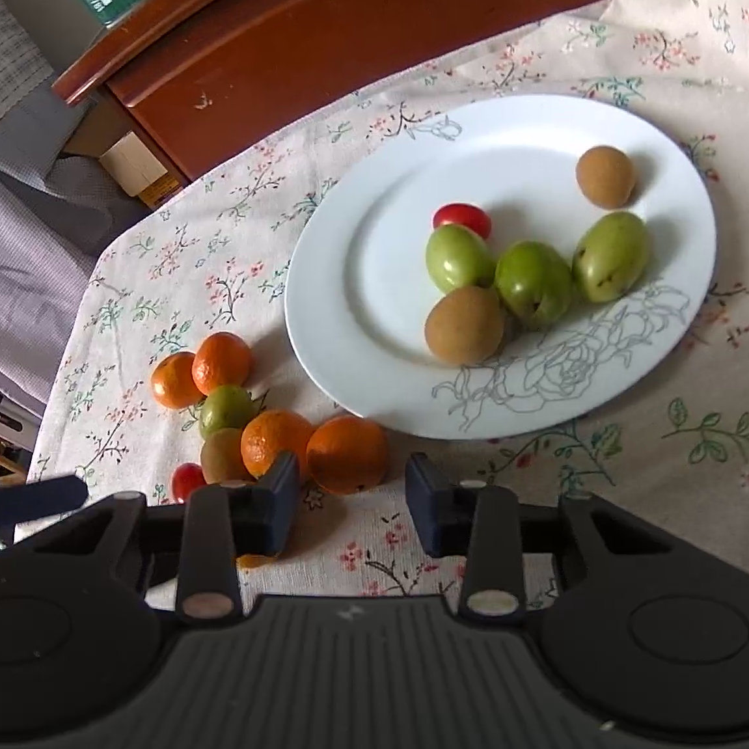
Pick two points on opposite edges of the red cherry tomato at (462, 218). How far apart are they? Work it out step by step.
Real span: about 2.6 cm
Edge pixels: (435, 212), (491, 225)
Span in pixels = sqrt((491 - 435)^2 + (225 - 212)^2) = 57 px
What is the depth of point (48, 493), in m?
0.178
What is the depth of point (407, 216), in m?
0.245
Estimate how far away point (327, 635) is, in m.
0.052
